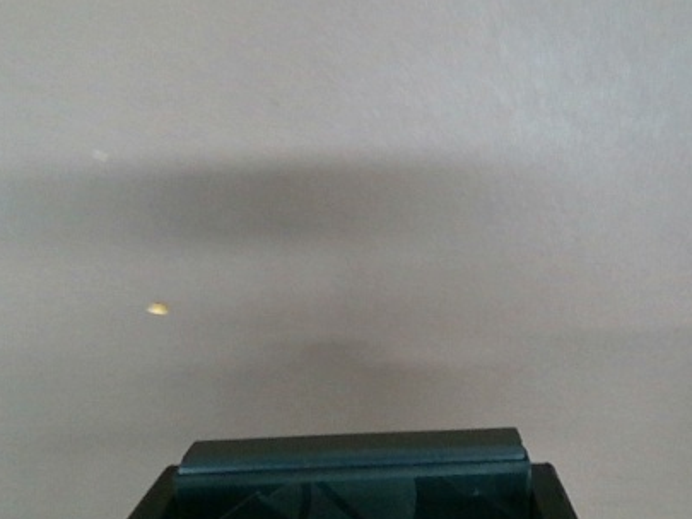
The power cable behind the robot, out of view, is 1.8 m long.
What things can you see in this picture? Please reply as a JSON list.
["small yellowish speck", "plain greyish surface", "dark glossy object at the bottom edge"]
Going by depth from the camera, is the surface at column 253, row 502 the nearer one relative to the surface at column 475, row 186? Return a boolean.
True
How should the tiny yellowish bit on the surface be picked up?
Gently, with a fine pinch
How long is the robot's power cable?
1.8 m
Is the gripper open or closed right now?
Can't tell from this view
